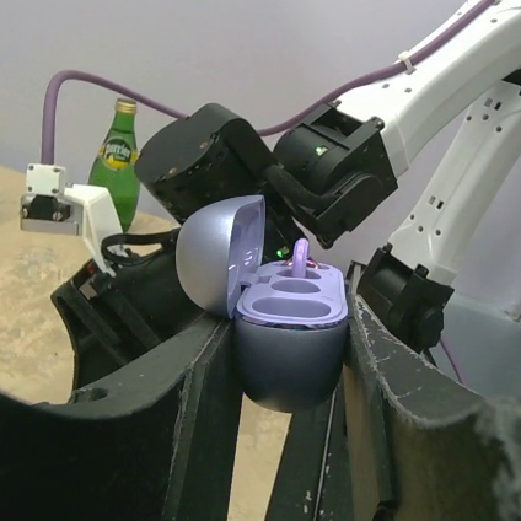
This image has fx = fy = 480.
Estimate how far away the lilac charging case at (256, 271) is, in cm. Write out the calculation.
Physical size ≈ 5.3 cm
Endpoints: (216, 203), (330, 394)
Size in the image = sqrt((330 - 216)^2 + (394 - 203)^2) = 222 px
Depth = focal length * physical size / size in the image = 480 * 5.3 / 222 = 11.5 cm
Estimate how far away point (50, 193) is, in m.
0.298
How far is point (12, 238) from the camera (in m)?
0.595
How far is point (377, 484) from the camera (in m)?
0.076
